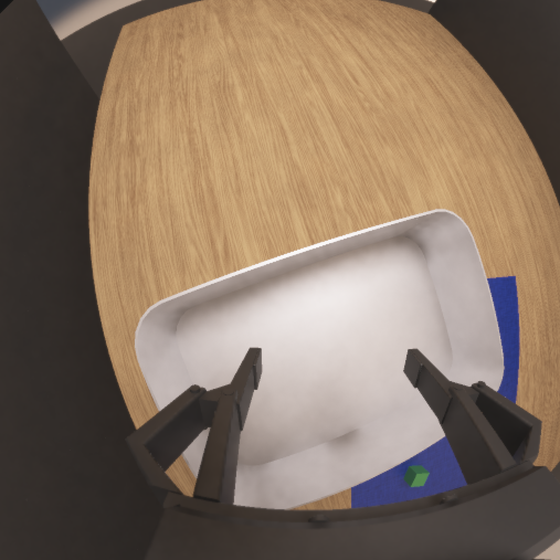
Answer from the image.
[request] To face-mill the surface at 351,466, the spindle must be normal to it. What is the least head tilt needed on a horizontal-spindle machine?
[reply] 0°
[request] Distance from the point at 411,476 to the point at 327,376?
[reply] 203 millimeters
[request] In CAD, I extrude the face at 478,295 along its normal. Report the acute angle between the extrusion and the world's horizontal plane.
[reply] 0°
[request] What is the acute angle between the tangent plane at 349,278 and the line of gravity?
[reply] 90°
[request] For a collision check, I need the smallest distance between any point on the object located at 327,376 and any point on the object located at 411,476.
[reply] 103 millimeters
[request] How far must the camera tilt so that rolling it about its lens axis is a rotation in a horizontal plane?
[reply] 7°
